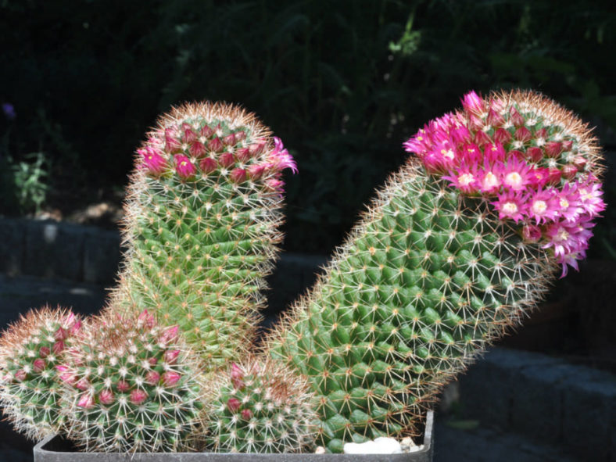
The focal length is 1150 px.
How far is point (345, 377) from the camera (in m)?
0.442
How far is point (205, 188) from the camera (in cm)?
45.2
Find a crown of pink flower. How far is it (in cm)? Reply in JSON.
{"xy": [521, 166], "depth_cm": 40.4}
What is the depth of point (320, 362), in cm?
44.8
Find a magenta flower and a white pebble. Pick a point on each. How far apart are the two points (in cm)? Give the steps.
Magenta flower: at (463, 180), depth ≈ 41.0 cm
White pebble: at (374, 447), depth ≈ 43.7 cm
Difference across the image ≈ 10.5 cm
Depth difference = 43.7 − 41.0 = 2.7 cm
Distance = √(difference across the image² + depth difference²) = √(10.5² + 2.7²) = 10.8 cm
